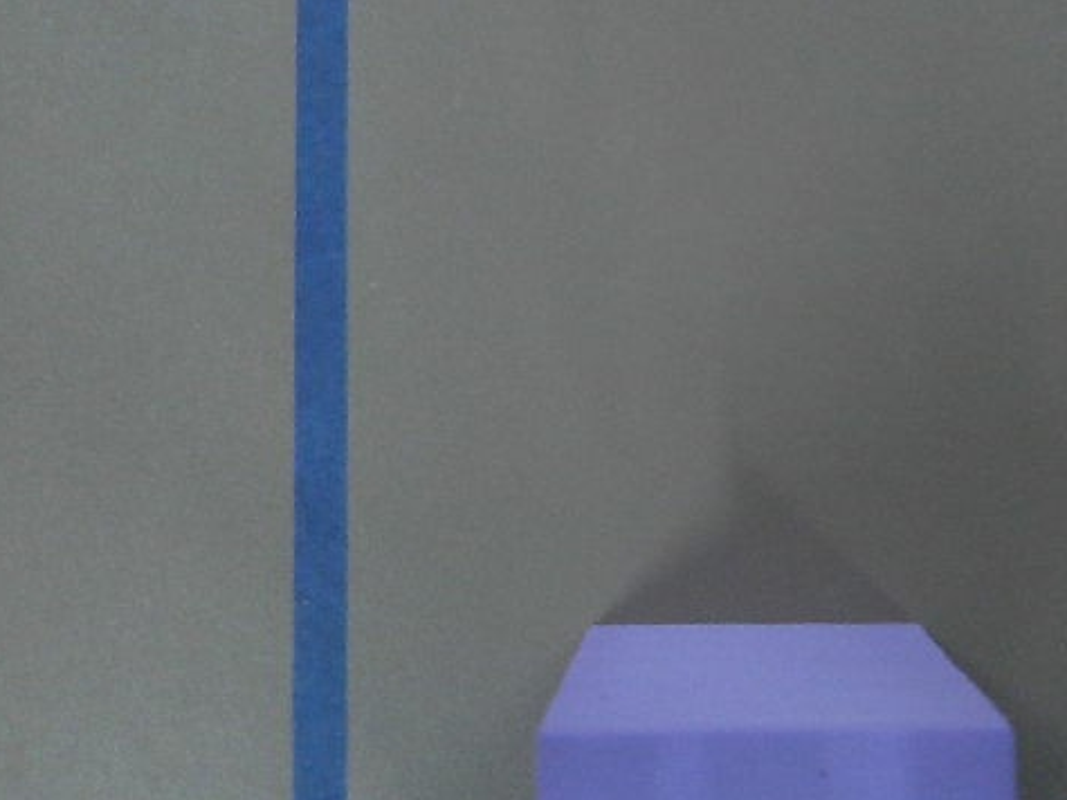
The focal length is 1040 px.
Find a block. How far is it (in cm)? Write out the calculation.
Location: (677, 722)
Endpoints: (542, 723), (1007, 723)
Apparent span = 1007 - 542 = 465 px
Real span ≈ 6.0 cm
Distance from the camera = focal length · real span / apparent span = 1040 · 6.0 / 465 = 13.4 cm
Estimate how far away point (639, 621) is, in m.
0.196
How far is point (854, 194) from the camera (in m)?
0.202
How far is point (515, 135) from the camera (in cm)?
20.5
